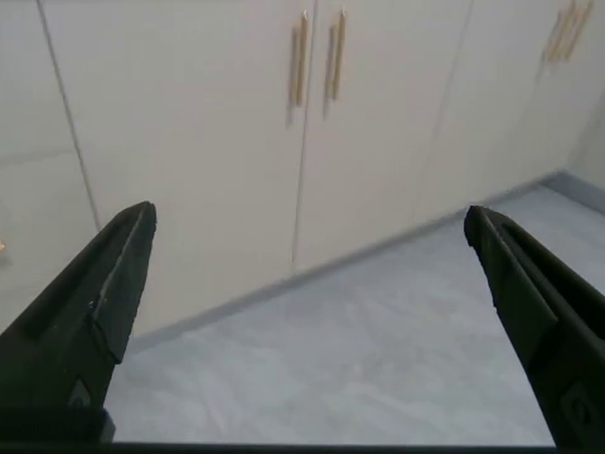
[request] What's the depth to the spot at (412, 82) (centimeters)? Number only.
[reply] 91.0
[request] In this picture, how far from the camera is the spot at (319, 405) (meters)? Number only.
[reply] 0.917
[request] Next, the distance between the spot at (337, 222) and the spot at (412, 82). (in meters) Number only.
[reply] 0.375
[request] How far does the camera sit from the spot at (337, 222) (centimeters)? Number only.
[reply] 106.5
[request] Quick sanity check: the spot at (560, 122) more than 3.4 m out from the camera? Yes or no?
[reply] No
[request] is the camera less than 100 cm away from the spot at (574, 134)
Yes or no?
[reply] No
